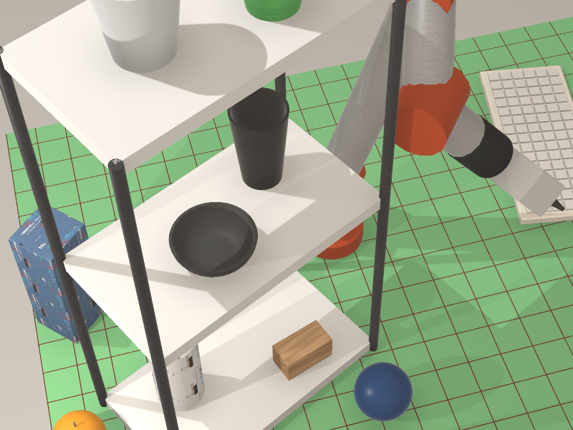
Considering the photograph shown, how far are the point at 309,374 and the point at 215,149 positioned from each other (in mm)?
427

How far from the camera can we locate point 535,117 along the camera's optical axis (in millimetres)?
1716

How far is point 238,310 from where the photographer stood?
45.82 inches

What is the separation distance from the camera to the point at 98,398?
4.691ft

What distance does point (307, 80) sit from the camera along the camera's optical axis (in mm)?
1797

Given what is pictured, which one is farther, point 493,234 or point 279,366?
point 493,234

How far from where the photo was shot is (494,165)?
123.3cm

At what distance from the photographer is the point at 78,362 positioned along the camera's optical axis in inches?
58.46

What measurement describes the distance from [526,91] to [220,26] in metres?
0.89

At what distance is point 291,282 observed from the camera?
153.6cm

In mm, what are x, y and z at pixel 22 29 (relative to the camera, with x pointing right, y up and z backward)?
(-671, 471, -2844)

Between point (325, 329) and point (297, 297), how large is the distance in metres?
0.06

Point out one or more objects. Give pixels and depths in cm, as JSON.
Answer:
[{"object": "bowl", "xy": [213, 239], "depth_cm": 120.1}, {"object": "block", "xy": [302, 350], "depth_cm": 142.4}]

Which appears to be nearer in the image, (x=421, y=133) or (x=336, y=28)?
(x=336, y=28)

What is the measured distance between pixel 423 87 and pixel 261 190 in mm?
221

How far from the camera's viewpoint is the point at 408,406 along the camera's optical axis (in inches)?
55.03

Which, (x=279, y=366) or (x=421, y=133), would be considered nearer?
(x=421, y=133)

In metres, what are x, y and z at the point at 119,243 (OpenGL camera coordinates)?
(-0.180, -0.030, -1.205)
